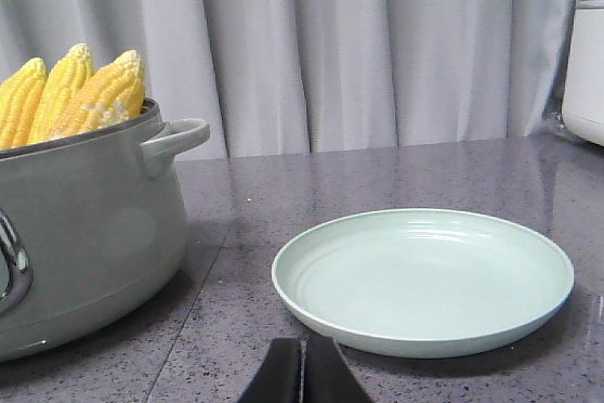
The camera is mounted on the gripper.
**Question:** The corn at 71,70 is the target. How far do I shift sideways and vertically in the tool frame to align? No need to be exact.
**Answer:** It's 18 centimeters left and 4 centimeters up in the gripper's frame.

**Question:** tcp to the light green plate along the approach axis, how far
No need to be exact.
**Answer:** 25 centimeters more.

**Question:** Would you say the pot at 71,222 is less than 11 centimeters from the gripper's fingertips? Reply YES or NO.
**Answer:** NO

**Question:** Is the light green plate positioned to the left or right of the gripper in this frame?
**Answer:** Right, no doubt.

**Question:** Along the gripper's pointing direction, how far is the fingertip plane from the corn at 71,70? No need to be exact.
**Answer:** 36 centimeters ahead.

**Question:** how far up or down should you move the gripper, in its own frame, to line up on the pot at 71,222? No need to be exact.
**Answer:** The up/down offset of the pot at 71,222 from the tool axis, in the tool frame, is 3 centimeters down.

